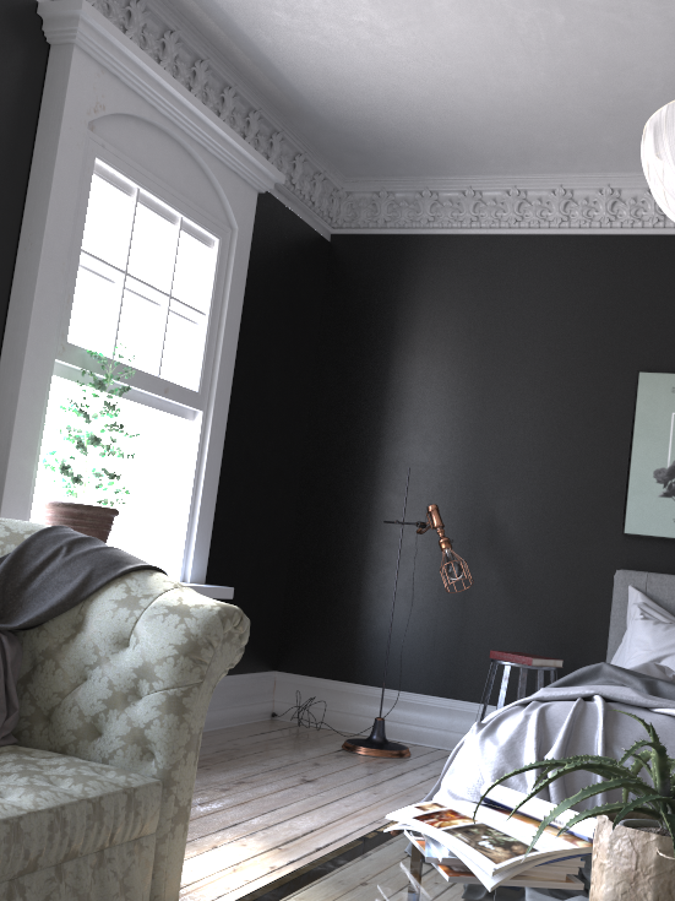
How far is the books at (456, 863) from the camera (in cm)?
208.6
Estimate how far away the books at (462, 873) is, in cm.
210.0
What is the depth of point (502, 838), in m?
1.979
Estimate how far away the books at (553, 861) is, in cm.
210.1
